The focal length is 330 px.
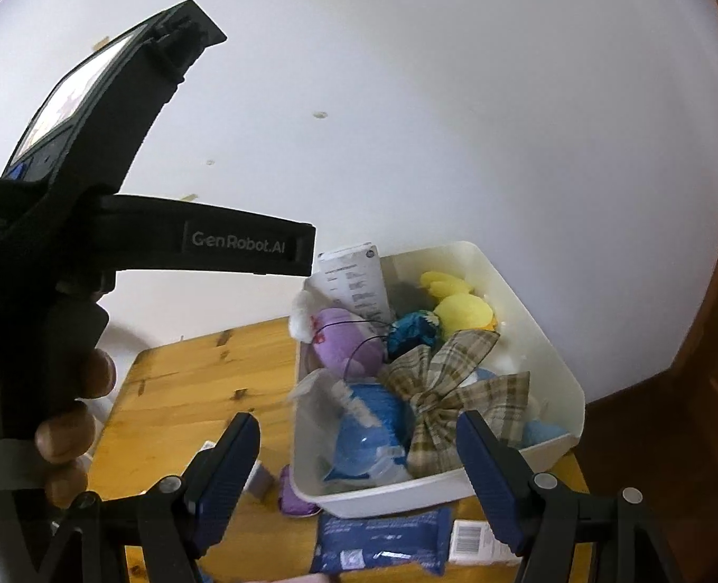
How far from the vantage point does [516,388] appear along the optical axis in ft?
0.765

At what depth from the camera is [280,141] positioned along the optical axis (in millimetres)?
390

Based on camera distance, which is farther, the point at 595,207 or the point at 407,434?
the point at 595,207

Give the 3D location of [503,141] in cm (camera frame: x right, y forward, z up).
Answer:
(20.1, 39.3, 21.7)

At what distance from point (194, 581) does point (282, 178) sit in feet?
1.438

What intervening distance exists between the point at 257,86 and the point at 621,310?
0.816 m

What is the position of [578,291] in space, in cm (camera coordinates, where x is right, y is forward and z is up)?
(42.8, 53.4, 1.1)

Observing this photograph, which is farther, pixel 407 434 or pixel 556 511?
pixel 407 434

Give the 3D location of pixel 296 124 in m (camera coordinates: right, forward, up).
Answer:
(-0.080, 0.379, 0.218)

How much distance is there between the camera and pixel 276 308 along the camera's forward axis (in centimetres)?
52.6

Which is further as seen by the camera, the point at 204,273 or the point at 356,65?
the point at 204,273

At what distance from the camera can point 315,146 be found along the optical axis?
39.7 centimetres

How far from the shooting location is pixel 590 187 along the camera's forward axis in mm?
423

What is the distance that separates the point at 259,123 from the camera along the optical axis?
37.4cm

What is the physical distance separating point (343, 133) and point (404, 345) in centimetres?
28.1

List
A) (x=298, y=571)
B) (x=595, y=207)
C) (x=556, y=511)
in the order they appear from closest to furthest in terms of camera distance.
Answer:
(x=556, y=511), (x=298, y=571), (x=595, y=207)

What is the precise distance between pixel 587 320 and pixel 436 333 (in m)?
0.447

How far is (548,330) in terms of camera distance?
1.906 feet

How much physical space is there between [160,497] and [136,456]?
437mm

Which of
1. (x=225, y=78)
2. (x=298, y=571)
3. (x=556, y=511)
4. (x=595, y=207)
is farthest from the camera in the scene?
(x=595, y=207)

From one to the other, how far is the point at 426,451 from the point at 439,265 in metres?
0.273

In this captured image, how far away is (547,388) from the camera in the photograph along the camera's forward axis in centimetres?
27.0

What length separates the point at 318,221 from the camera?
17.78 inches
